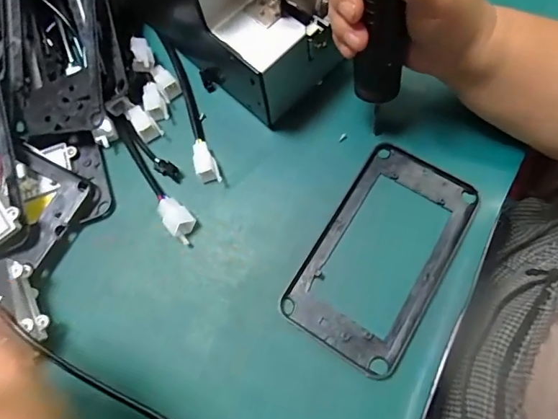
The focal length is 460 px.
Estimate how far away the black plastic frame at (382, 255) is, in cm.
33.5
